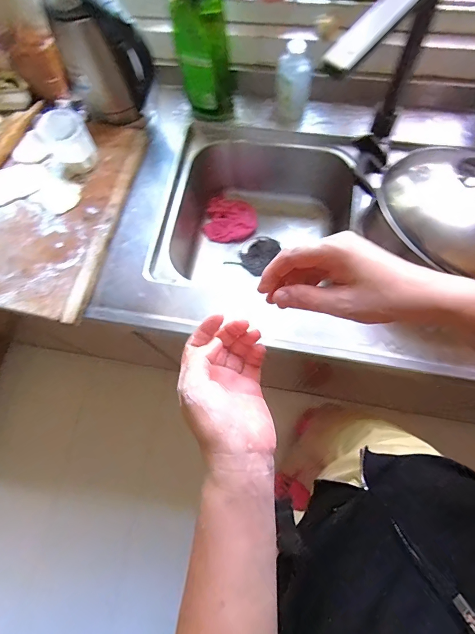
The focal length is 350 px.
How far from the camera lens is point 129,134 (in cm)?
73.5

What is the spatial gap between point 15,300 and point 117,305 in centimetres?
17.1

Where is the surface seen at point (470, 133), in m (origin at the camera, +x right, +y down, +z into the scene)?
(0.494, -0.389, 0.746)

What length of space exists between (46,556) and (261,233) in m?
1.503

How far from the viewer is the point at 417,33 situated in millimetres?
509

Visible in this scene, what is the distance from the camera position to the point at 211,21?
61.8 cm

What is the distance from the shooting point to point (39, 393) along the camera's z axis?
4.994 ft

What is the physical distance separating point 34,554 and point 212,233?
143.6 centimetres

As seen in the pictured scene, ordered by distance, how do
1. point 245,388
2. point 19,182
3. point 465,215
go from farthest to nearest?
point 19,182 → point 465,215 → point 245,388

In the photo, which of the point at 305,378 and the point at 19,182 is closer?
the point at 19,182

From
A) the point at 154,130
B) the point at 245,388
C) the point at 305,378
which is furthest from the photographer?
the point at 305,378

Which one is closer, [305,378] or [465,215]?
[465,215]

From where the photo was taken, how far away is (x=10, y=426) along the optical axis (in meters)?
1.447

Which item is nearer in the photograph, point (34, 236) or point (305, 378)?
point (34, 236)

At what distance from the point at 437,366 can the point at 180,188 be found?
597 mm

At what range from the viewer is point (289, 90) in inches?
27.89

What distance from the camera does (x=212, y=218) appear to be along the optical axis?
2.987 feet

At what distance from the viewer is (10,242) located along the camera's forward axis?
666 millimetres

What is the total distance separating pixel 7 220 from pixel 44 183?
0.331ft

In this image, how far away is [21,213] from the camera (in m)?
0.682

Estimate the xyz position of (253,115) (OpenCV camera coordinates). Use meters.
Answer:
(0.035, -0.445, 0.780)

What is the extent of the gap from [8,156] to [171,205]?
34.2cm

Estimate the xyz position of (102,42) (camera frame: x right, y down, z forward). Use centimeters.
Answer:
(-24.4, -49.4, 63.5)
